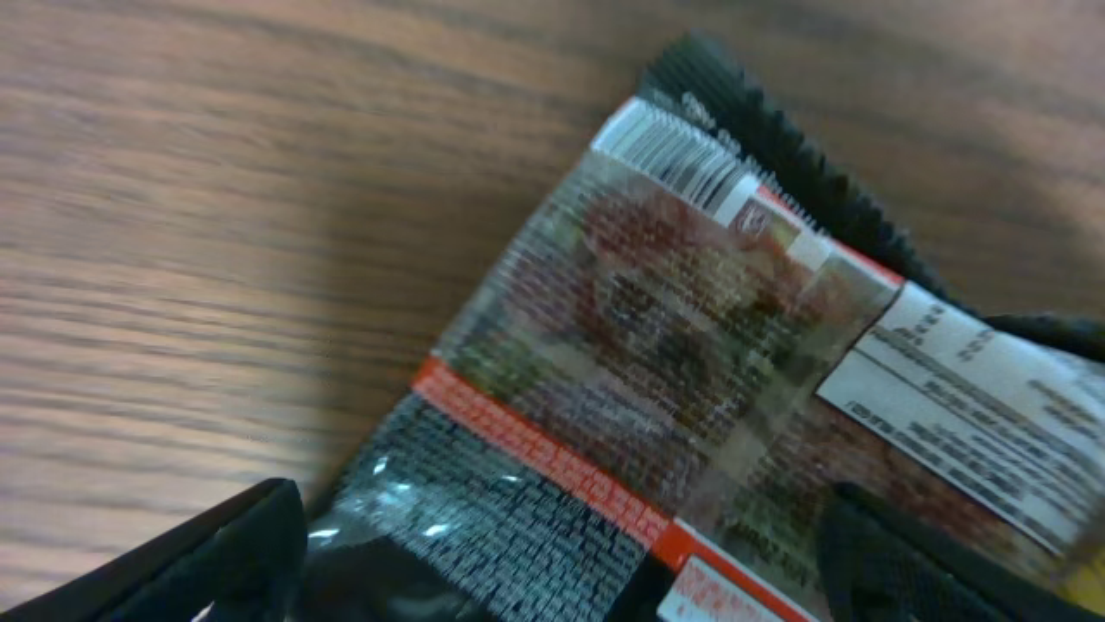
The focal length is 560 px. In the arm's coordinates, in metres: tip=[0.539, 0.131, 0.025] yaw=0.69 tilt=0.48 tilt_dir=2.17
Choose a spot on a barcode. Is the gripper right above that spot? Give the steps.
Barcode: pixel (646, 137)
Spot straight below the gripper: (550, 503)
Gap right in the image ≈ 0.018 m
Gap up in the image ≈ 0.067 m
Image right, in the arm's axes = (cos(yaw), sin(yaw)) = (cos(0.69), sin(0.69)) = (0.771, 0.637)
Image up, in the arm's axes = (-sin(yaw), cos(yaw)) = (-0.637, 0.771)
Move = gap right × image right + gap up × image up = 0.018 × (0.771, 0.637) + 0.067 × (-0.637, 0.771) = (-0.029, 0.063) m
New position = tip + move = (0.539, 0.131) + (-0.029, 0.063) = (0.510, 0.194) m
Length of the move = √((-0.029)² + 0.063²) = 0.069 m
Lined up (within 0.02 m)? 0.069 ≥ 0.02, so no
